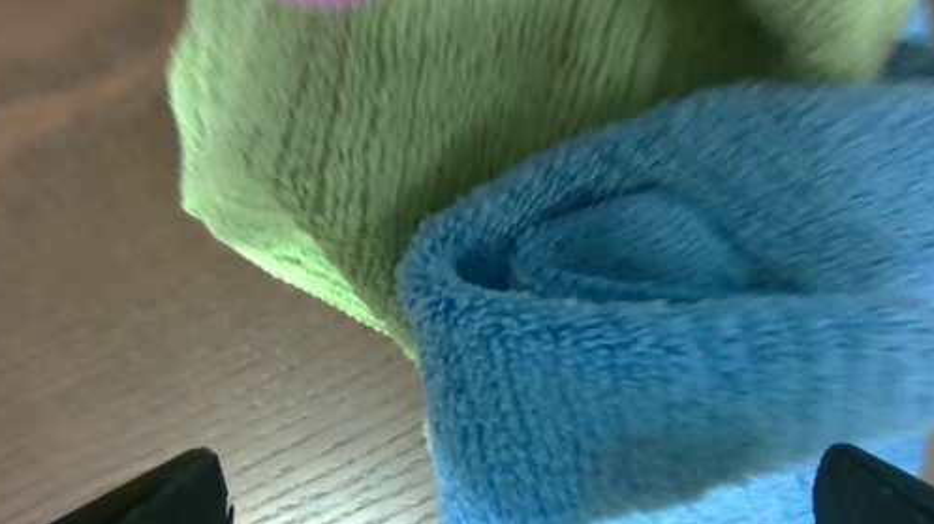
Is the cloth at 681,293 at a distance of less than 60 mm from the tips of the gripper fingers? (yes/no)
Yes.
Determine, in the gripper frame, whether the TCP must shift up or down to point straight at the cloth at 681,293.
Up.
